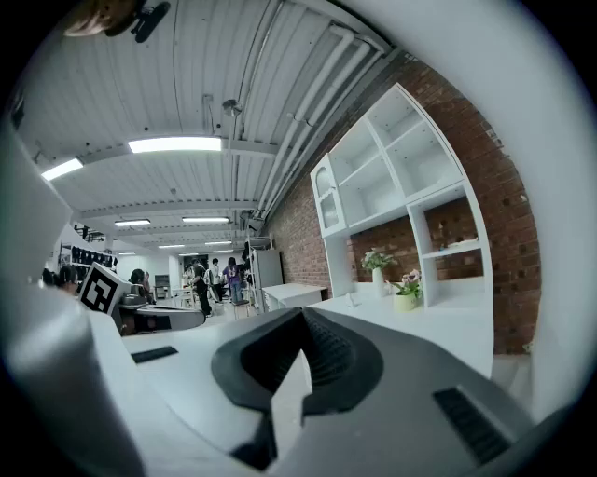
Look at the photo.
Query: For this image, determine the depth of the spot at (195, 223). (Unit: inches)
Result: 141.7 inches from the camera.
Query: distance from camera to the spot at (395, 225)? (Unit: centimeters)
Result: Roughly 90.1 centimeters.
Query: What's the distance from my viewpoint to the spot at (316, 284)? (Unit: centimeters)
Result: Its depth is about 189.3 centimeters.
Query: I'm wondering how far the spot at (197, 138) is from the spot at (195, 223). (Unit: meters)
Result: Close to 3.207 meters.
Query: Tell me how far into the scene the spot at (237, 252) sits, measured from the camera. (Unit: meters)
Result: The depth is 4.090 meters.
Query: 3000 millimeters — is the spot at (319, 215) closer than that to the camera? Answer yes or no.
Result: Yes
